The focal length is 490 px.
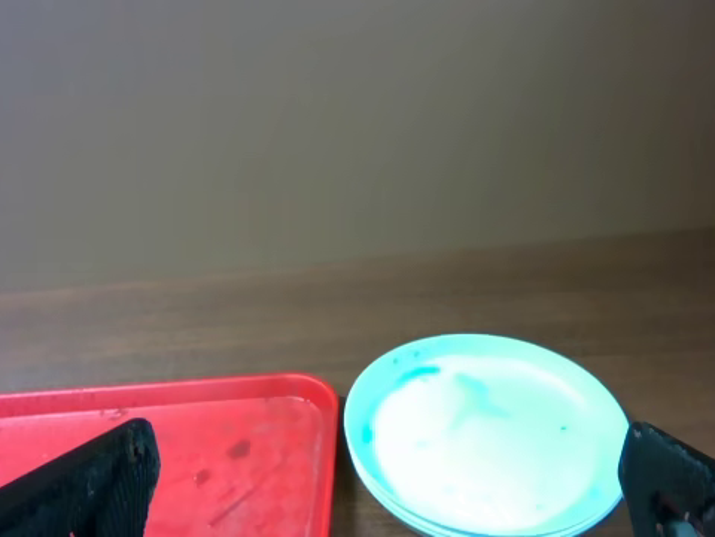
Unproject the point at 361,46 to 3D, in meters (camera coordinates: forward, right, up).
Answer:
(0.513, 0.005, 0.236)

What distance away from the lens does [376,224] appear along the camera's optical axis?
1.970ft

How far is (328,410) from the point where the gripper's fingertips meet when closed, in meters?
0.279

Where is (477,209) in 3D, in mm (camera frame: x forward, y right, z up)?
(591, 149, 73)

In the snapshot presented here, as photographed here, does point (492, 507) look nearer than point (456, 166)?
Yes

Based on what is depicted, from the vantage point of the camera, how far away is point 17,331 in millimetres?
554

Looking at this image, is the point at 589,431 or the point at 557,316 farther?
the point at 557,316

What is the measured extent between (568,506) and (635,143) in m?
0.455

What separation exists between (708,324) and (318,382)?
0.350m

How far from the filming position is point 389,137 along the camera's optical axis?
0.554 meters

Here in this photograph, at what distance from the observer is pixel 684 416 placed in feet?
1.056

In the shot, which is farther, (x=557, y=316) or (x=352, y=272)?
(x=352, y=272)

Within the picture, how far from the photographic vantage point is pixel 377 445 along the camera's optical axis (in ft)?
1.044

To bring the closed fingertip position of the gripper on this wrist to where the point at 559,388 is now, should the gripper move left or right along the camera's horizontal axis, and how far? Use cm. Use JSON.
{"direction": "right", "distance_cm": 14.2}

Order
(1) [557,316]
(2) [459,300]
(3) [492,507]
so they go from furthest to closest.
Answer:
(2) [459,300], (1) [557,316], (3) [492,507]

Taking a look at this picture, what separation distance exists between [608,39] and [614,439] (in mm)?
431

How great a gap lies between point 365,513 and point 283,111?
420mm

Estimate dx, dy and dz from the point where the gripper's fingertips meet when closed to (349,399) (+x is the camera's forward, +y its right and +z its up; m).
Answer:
(0.237, -0.011, -0.054)

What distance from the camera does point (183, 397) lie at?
399mm

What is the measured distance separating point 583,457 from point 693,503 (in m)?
0.258

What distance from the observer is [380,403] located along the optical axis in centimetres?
34.8

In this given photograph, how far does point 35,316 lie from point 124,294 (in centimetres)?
9.6

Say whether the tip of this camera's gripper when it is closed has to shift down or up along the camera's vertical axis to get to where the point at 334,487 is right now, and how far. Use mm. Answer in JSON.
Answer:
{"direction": "down", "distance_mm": 105}

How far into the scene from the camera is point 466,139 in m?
0.554

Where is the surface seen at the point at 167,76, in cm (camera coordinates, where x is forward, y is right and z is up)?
(53.1, -20.3, 20.6)

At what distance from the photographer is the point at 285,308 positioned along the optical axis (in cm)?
53.3

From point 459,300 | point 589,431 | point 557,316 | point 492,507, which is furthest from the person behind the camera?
point 459,300
